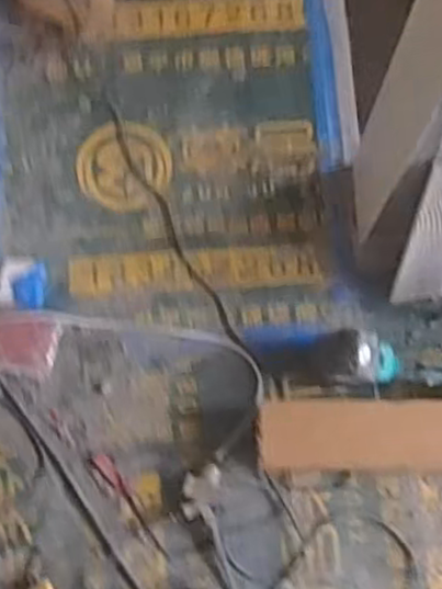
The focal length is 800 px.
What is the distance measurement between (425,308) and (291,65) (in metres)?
0.508

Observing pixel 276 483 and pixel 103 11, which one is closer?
pixel 276 483

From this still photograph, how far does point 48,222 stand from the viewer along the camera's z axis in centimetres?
141.2

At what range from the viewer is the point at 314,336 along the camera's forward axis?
1362 mm

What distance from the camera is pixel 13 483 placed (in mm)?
1297

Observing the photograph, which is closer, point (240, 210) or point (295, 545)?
point (295, 545)

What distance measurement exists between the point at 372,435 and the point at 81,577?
20.62 inches

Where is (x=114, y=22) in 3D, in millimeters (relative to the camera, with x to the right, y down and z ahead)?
(-195, -493, 1507)

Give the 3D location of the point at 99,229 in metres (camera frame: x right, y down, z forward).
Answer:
(-0.213, -0.112, 1.412)

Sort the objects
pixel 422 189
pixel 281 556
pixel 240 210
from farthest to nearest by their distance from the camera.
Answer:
pixel 240 210 → pixel 281 556 → pixel 422 189

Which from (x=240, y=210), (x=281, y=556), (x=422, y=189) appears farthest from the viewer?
(x=240, y=210)

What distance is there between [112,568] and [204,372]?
0.354 meters

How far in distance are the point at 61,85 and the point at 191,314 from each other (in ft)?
1.624

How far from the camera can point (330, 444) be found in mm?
1300

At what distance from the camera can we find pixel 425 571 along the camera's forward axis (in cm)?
126.7

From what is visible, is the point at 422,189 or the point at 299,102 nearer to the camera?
the point at 422,189

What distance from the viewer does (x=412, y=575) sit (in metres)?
1.264

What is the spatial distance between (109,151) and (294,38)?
40.1 centimetres

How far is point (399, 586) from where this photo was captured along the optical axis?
1258mm

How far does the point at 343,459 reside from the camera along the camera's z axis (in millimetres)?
1301

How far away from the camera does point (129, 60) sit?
4.936 feet

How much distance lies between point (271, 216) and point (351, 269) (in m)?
0.167

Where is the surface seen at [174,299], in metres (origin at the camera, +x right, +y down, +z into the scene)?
(-0.079, 0.010, 1.378)
